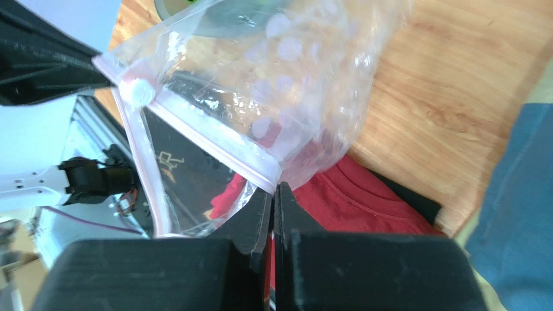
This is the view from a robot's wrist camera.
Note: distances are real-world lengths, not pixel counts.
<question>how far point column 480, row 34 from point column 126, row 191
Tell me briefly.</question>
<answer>Just about 686 millimeters.</answer>
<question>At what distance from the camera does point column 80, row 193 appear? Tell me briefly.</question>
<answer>About 514 millimeters.</answer>
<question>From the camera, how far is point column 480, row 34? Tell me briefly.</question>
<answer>Close to 308 millimeters.</answer>
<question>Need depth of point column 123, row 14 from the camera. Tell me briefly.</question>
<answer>About 637 millimeters.</answer>
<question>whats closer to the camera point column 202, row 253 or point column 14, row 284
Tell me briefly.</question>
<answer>Point column 202, row 253 is nearer.</answer>
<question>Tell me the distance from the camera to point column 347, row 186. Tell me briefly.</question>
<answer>The camera is 358 millimeters from point column 347, row 186.</answer>
